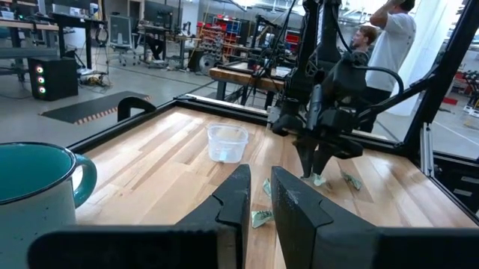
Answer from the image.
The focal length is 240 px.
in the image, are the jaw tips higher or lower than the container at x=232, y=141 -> lower
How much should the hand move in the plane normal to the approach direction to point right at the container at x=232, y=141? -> left by 3.0 cm, then down by 12.5 cm
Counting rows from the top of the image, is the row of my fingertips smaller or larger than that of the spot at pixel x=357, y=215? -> smaller
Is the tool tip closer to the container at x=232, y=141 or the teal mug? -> teal mug
